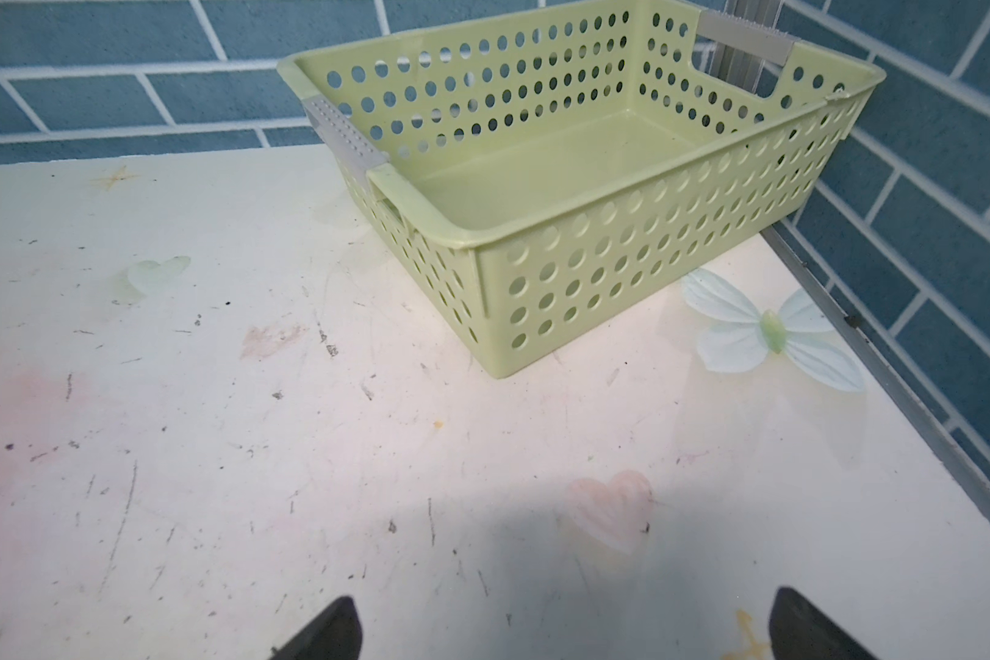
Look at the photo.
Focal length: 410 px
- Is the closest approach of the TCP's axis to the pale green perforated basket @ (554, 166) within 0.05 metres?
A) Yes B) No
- B
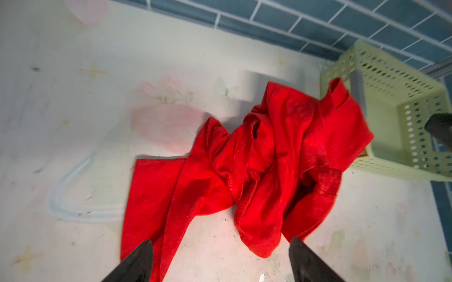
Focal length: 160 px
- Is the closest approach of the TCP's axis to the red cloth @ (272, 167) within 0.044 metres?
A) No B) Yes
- A
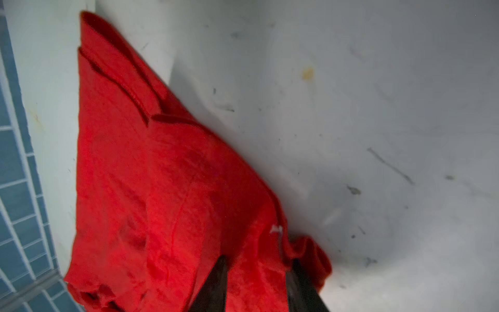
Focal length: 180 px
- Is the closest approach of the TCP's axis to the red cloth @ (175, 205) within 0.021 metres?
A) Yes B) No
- B
